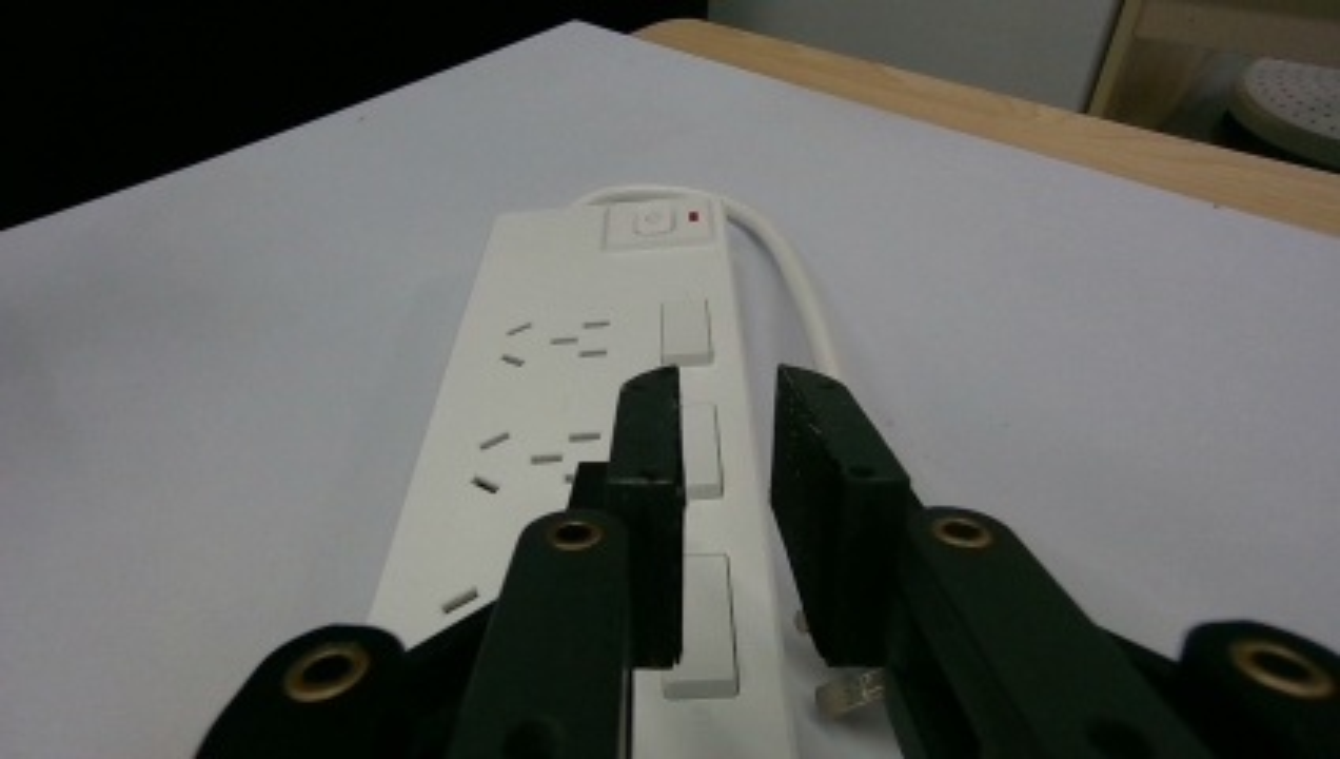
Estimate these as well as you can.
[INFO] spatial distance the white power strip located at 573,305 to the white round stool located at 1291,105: 1.742 m.
